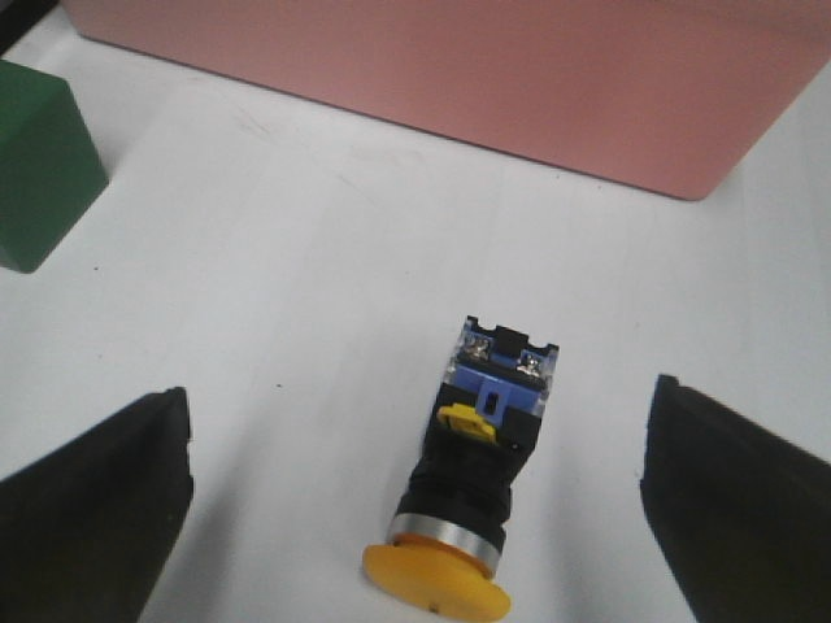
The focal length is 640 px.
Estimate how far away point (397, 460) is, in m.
0.20
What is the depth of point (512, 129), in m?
0.26
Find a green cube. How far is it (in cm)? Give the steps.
Position in the image: (53, 175)
Opposite edges: (53, 77), (53, 247)
Size in the image = 247 - 77 = 170 px
Actual size ≈ 5.7 cm
Depth = focal length * actual size / size in the image = 640 * 5.7 / 170 = 21.5 cm
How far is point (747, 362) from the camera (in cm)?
23.2
